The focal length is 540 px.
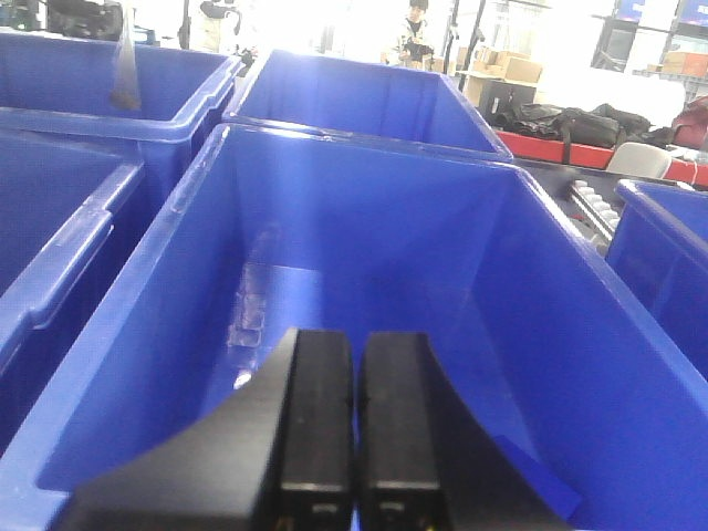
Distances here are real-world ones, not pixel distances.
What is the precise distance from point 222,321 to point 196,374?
88mm

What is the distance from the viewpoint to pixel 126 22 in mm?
700

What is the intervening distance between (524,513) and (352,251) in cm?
59.7

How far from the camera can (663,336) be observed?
0.363 meters

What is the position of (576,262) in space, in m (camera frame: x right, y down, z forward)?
(0.198, 0.018, 0.459)

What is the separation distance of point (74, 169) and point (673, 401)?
0.492 m

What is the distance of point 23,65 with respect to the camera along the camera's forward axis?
777 mm

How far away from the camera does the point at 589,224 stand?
39.57 inches

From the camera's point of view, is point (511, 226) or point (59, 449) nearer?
point (59, 449)

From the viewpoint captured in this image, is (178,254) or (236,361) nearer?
(178,254)

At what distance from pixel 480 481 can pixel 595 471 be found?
15.10 inches

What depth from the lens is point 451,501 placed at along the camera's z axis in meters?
0.067

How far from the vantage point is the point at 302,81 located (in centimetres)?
101.4

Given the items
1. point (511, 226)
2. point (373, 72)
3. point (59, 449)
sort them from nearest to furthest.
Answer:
1. point (59, 449)
2. point (511, 226)
3. point (373, 72)

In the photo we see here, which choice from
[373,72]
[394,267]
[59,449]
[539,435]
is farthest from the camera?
[373,72]

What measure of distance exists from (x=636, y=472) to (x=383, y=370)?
335 mm

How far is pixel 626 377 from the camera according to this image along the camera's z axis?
374mm

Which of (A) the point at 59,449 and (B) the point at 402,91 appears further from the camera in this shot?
(B) the point at 402,91

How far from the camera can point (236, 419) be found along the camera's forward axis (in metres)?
0.082

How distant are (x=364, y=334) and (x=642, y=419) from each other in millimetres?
281

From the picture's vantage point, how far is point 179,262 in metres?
0.409

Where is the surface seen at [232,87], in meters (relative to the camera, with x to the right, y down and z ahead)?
(-0.144, -0.207, 0.738)

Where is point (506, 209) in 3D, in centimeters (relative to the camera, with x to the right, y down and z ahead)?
(18.8, -3.6, 61.8)
